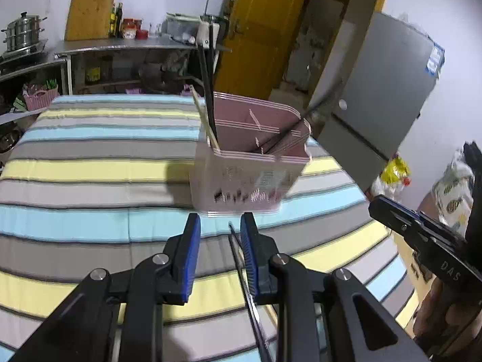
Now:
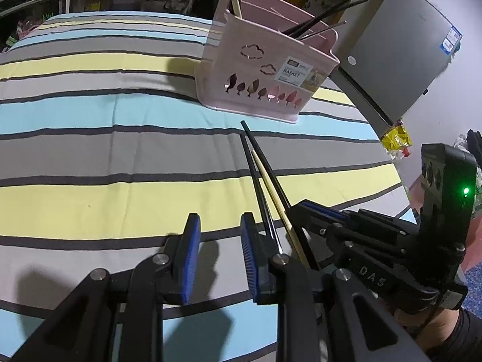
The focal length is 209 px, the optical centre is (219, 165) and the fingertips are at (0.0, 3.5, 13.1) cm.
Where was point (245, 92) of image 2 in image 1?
[231, 199]
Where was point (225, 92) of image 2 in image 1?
[214, 202]
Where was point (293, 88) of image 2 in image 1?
[272, 188]
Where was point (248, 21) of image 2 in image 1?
[224, 155]
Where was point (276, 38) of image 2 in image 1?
[251, 162]
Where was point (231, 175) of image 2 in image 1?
[220, 270]
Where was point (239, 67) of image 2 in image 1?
[224, 183]
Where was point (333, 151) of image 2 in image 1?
[314, 229]
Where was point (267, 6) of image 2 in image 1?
[244, 113]
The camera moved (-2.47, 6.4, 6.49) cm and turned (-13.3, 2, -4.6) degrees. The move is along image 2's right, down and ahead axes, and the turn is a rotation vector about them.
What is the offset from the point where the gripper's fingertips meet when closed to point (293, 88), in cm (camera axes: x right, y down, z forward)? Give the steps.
Match in image 1: (272, 188)
Lens distortion: too large to triangulate
Depth ≈ 22.7 cm
Right of the camera ≈ 8.9 cm
Down from the camera ≈ -9.2 cm
Offset = (right, down, depth) − fingertips = (8.9, -9.2, 22.7) − (0.0, 3.5, 13.1) = (8.9, -12.7, 9.6) cm
If I closed now, would that point be between the fingertips? no
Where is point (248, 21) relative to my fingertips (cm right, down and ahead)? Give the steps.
Match in image 1: (224, 155)
Lens distortion: too large to triangulate
Depth ≈ 15.3 cm
Right of the camera ≈ 2.6 cm
Down from the camera ≈ -12.7 cm
Offset = (right, down, depth) − fingertips = (2.6, -12.7, 15.3) − (0.0, 3.5, 13.1) = (2.6, -16.2, 2.2) cm
If I closed now, would that point be between the fingertips? no
